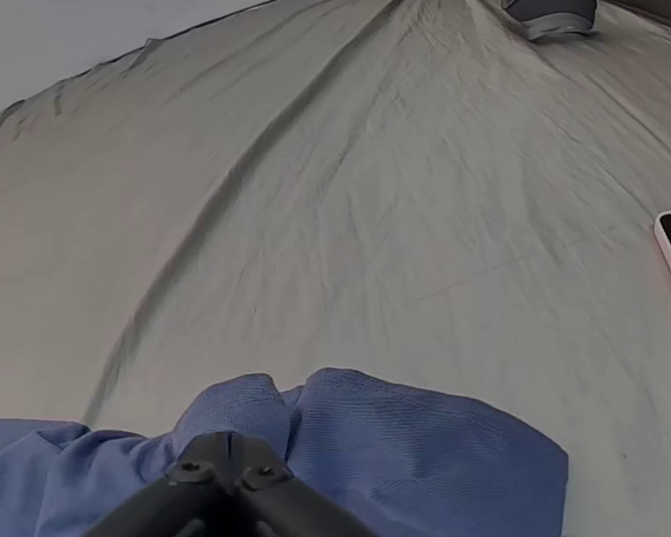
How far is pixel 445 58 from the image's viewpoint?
571mm

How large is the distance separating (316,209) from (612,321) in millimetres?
237

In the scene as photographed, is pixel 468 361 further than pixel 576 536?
Yes

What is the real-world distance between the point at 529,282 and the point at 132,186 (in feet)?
1.431

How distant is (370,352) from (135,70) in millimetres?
1036

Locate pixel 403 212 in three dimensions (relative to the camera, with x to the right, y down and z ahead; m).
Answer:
(0.051, -0.041, 0.362)

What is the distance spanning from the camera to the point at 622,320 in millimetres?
244

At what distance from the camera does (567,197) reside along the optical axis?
32.4 cm

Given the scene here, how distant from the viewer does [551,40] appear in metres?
0.531

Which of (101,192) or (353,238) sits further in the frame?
(101,192)

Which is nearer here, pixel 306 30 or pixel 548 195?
pixel 548 195

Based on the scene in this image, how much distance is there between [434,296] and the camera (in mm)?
293

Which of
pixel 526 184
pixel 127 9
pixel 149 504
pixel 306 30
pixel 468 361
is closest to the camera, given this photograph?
pixel 149 504

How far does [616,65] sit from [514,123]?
0.564 feet

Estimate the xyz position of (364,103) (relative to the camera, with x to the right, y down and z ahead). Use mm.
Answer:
(36, -180, 521)

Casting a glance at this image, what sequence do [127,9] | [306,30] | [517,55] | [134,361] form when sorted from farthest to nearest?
[127,9]
[306,30]
[517,55]
[134,361]

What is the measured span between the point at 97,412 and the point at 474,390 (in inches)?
8.94

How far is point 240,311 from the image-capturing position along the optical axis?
1.063ft

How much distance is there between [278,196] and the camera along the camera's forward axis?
1.386 ft

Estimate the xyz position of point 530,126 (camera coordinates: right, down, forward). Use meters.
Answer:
(0.176, -0.120, 0.403)

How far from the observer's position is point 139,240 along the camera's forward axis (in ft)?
1.396

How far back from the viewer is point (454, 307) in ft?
0.931

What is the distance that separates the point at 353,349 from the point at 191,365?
0.103 metres
